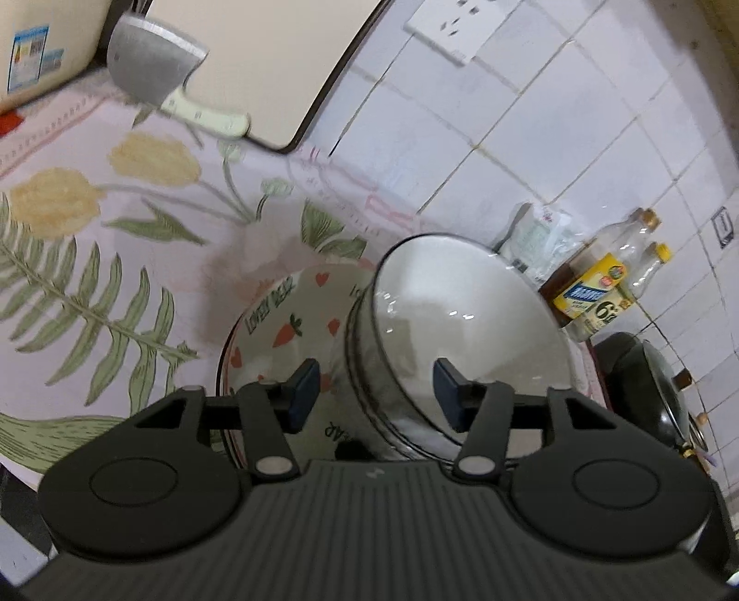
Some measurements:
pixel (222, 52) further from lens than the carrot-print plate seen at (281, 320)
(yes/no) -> Yes.
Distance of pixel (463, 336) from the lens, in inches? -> Around 7.8 inches.
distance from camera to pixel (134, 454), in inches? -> Around 2.1 inches.
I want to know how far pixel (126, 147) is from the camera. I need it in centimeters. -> Around 24.5 centimeters.
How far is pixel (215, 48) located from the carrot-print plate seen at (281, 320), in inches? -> Around 12.8 inches.
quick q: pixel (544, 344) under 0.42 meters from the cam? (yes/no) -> Yes.
